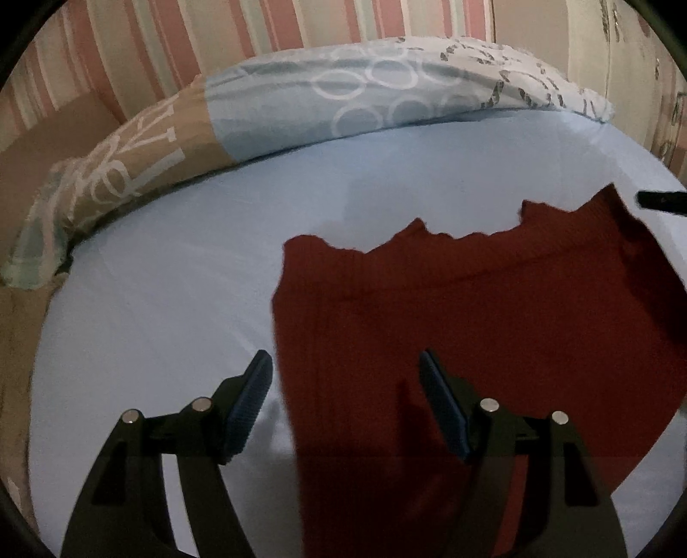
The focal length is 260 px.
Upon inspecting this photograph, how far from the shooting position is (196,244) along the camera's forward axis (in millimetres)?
308

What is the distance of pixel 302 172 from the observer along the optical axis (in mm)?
365

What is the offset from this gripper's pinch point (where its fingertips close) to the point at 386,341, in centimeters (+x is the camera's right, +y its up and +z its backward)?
(2.7, -0.3, -3.2)

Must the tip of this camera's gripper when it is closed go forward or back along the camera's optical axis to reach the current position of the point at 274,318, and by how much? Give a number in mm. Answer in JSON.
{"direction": "forward", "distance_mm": 47}

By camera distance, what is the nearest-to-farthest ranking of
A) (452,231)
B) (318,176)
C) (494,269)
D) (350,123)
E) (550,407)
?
1. (550,407)
2. (494,269)
3. (452,231)
4. (318,176)
5. (350,123)

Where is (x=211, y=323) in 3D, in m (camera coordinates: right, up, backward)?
(-0.127, -0.040, -0.227)

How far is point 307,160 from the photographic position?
38.7 cm

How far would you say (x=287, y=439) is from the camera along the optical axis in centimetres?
15.6

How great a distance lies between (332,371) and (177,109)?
0.546 m

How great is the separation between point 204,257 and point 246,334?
13.4 centimetres

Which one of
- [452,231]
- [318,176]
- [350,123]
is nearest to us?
[452,231]

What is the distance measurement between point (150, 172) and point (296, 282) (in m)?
0.448

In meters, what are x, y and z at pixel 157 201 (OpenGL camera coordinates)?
(-0.389, 0.167, -0.434)

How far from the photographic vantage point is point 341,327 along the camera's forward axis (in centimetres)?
17.1

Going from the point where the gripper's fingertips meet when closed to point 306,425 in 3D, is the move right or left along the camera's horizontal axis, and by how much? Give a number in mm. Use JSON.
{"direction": "left", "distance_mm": 21}

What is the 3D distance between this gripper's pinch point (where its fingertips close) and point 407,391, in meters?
0.048

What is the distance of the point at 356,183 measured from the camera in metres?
0.322

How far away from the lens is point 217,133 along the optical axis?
37.0cm

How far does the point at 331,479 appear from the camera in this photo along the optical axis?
109mm

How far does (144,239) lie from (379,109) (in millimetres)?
464

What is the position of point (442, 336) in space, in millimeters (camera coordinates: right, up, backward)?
(64, -35, -160)

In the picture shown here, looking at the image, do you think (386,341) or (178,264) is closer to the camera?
(386,341)

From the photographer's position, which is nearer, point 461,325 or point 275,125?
point 461,325

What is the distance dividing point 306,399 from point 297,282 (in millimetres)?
85

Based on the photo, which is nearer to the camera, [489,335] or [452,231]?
[489,335]

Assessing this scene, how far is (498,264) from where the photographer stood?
0.612 feet

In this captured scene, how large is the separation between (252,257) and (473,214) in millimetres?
242
